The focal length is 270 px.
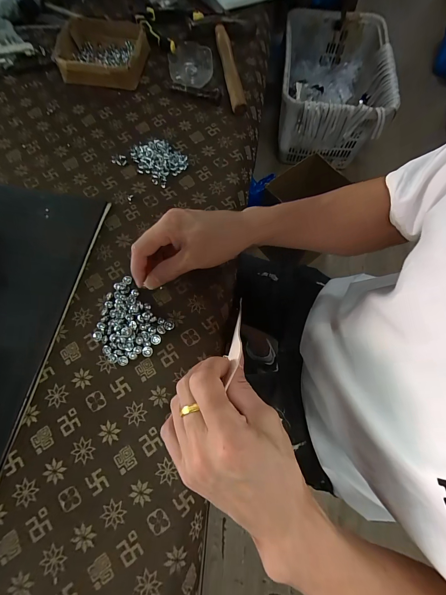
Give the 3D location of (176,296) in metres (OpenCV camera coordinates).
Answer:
(-0.061, -0.002, 0.357)

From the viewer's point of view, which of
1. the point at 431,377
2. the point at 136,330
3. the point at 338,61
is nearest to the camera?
the point at 431,377

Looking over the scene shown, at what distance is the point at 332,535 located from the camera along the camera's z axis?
18.9cm

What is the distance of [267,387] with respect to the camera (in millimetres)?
429

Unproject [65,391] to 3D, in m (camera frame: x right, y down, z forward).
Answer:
(-0.181, 0.108, 0.314)

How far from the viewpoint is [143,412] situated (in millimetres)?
309

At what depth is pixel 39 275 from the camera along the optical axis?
35.4 centimetres

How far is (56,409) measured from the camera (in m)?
0.307

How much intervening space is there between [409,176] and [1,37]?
697mm

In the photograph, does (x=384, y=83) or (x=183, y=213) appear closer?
(x=183, y=213)

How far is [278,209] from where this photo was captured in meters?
0.319

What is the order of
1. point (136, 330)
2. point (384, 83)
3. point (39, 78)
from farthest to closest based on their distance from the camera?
point (384, 83), point (39, 78), point (136, 330)

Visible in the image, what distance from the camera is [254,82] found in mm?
495

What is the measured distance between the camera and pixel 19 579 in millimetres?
257

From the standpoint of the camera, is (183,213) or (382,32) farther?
(382,32)

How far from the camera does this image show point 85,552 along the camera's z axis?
10.42 inches

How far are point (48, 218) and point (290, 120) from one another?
3.633ft

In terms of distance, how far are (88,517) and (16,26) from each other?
787 millimetres

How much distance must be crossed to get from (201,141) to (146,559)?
0.539 meters

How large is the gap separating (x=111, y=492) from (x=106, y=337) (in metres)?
0.162

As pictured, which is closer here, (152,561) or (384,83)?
(152,561)

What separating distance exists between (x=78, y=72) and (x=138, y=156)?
0.610 ft

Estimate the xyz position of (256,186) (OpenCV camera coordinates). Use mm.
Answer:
(129, -433, 1066)
